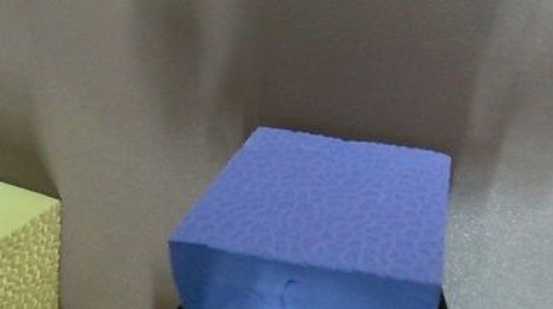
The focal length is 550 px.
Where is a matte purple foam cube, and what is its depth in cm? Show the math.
Position in the image: (316, 257)
Opposite edges: (174, 279), (438, 296)
Apparent size = √((438 - 174)² + (296 - 279)²) = 265 px
Real size ≈ 5.9 cm
Depth = focal length × real size / apparent size = 550 × 5.9 / 265 = 12.2 cm
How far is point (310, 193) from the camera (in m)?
0.137
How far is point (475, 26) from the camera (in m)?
0.153
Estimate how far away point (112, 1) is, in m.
0.172
